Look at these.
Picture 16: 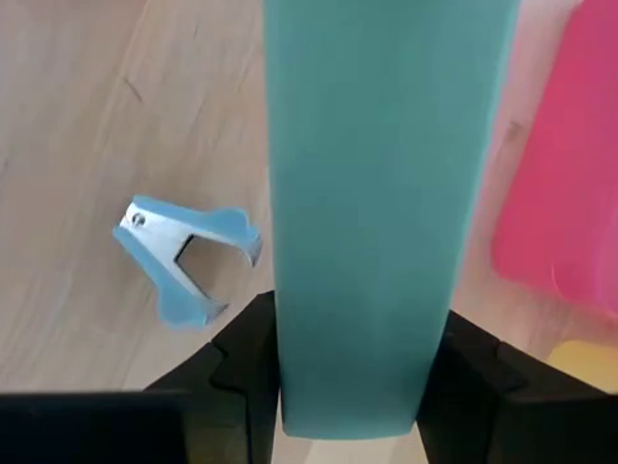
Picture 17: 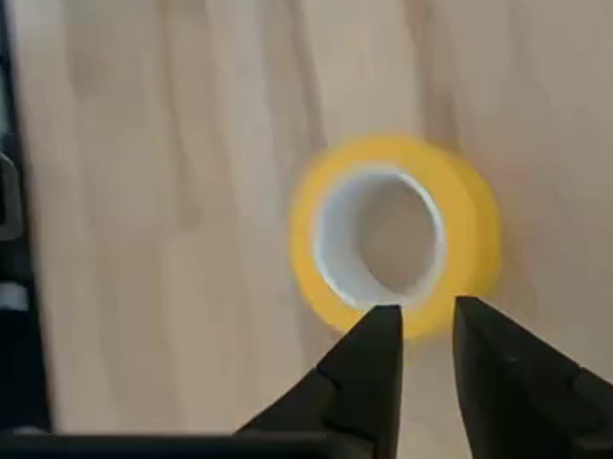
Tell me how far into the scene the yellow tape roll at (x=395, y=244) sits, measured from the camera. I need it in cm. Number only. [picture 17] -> 18.1
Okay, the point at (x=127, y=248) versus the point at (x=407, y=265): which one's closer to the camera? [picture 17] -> point at (x=407, y=265)
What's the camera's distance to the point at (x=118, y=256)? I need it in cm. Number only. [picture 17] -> 26.4
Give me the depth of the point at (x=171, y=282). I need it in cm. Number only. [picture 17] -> 24.4
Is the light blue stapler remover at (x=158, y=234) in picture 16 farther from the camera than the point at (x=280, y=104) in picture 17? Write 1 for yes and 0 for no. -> 0
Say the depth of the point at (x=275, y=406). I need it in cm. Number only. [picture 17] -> 6.5
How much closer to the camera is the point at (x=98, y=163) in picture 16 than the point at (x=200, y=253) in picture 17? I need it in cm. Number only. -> 7.0
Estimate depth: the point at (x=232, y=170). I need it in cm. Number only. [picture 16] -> 18.2
